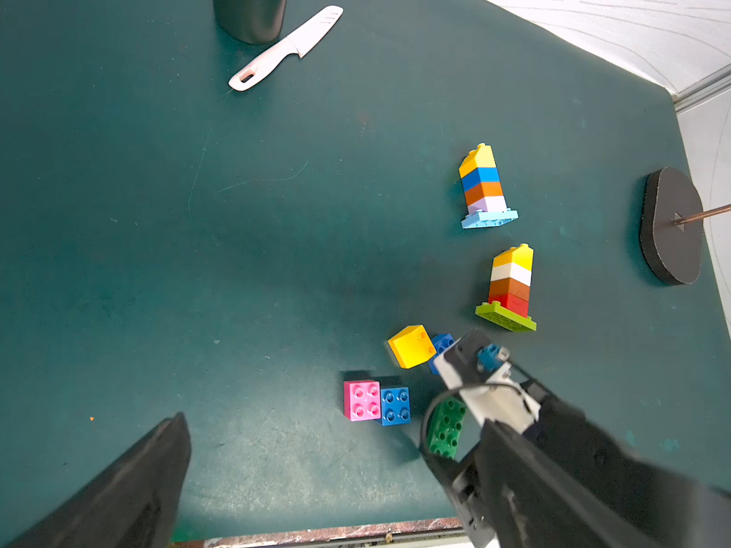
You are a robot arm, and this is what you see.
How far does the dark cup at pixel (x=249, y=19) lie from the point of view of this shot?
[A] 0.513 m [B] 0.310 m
B
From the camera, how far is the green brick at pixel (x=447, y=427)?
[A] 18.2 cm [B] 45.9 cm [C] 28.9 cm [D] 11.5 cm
C
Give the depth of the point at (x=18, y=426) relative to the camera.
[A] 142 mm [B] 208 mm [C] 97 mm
B
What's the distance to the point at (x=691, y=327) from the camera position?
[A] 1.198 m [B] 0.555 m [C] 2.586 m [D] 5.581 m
B
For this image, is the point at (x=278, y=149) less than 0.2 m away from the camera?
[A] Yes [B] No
B
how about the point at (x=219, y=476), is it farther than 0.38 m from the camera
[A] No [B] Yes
A
